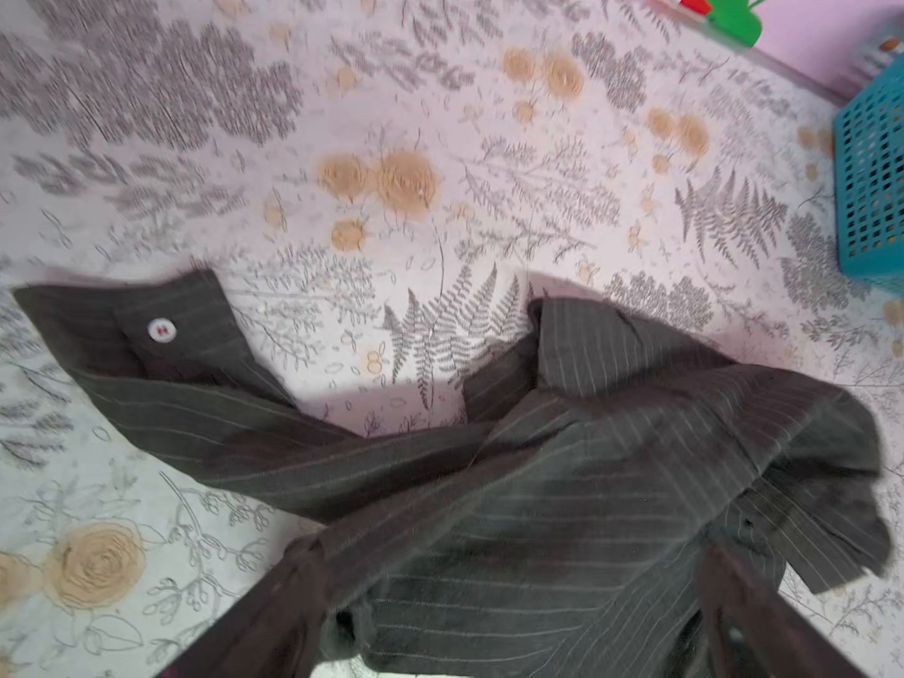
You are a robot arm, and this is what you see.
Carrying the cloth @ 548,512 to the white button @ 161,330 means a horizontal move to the left in the frame.
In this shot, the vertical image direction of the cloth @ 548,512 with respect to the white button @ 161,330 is down.
